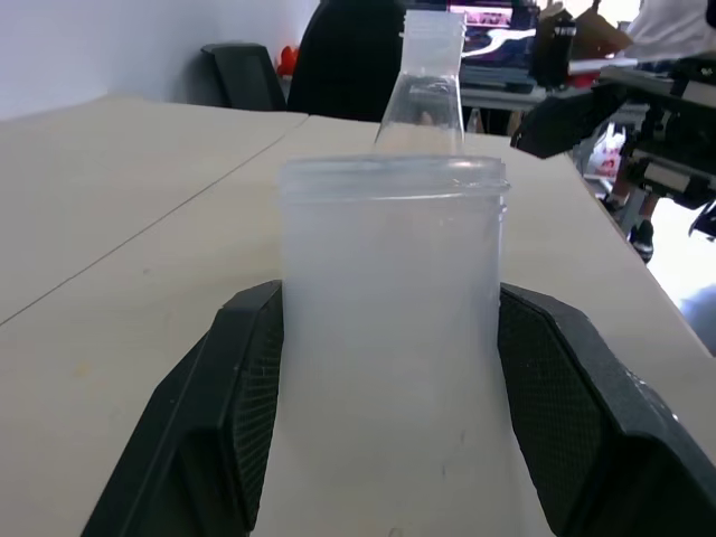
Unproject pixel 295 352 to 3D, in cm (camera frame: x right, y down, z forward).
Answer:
(-1.2, 1.7, 8.9)

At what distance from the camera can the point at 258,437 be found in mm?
69

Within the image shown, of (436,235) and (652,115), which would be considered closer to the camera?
(436,235)

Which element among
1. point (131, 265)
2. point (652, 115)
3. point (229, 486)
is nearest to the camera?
point (229, 486)

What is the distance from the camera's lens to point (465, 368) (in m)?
0.088

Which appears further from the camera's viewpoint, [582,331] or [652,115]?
[652,115]

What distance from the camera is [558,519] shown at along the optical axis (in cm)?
6.7

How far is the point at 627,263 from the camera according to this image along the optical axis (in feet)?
1.189

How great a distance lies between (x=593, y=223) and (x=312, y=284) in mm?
424

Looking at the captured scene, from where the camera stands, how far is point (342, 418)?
3.52 inches

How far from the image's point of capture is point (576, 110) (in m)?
0.188

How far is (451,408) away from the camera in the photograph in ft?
0.290

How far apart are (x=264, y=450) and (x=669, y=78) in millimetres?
222

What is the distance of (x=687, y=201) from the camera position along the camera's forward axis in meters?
0.205

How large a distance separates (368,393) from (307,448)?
0.018 m

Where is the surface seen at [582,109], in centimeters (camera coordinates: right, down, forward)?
(9.7, -7.0, 18.8)

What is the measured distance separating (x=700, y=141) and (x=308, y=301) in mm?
204

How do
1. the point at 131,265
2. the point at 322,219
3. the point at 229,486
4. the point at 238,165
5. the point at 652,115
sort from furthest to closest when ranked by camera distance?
1. the point at 238,165
2. the point at 131,265
3. the point at 652,115
4. the point at 322,219
5. the point at 229,486

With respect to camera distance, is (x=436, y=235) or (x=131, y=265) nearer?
(x=436, y=235)

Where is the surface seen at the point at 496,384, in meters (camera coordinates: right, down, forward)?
(0.028, 0.023, 0.087)

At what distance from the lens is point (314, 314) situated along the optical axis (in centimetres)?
8.9

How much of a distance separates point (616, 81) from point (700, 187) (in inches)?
2.59

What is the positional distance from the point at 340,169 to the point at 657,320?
0.987 feet
